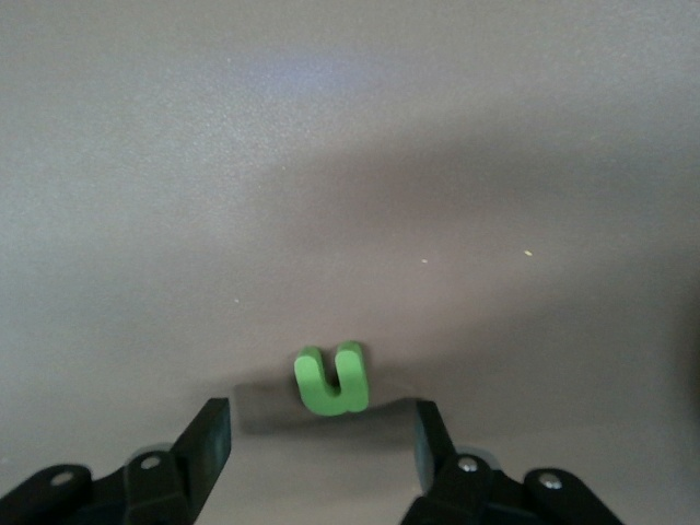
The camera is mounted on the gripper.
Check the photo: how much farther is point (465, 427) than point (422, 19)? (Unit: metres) Just about 0.031 meters.
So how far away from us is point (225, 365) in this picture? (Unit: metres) About 0.156 meters from the camera.
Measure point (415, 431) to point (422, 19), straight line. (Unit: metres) Just about 0.136 meters.
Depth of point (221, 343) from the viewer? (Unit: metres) About 0.154 meters.
